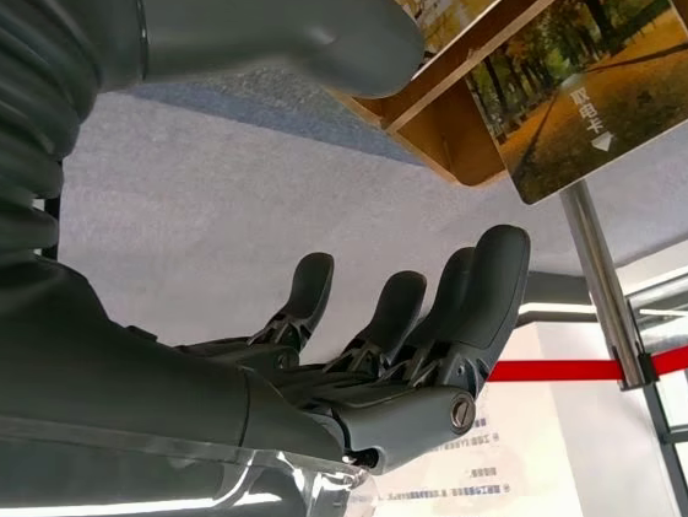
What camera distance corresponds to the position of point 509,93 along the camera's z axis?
0.15m

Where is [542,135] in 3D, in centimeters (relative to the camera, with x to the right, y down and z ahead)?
(5.4, -3.4, 14.6)

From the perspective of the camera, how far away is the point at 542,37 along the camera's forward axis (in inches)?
5.52

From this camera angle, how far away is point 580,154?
137 millimetres

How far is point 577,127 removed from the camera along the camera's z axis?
13.7 centimetres

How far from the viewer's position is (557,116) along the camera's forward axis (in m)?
0.14

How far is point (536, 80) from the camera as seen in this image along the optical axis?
144 mm

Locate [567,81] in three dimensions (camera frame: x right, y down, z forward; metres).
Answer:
(0.058, -0.046, 0.137)

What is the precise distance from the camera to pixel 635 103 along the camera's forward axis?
12.5cm

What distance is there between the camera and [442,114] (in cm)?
18.2

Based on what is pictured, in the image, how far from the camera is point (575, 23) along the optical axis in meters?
0.13
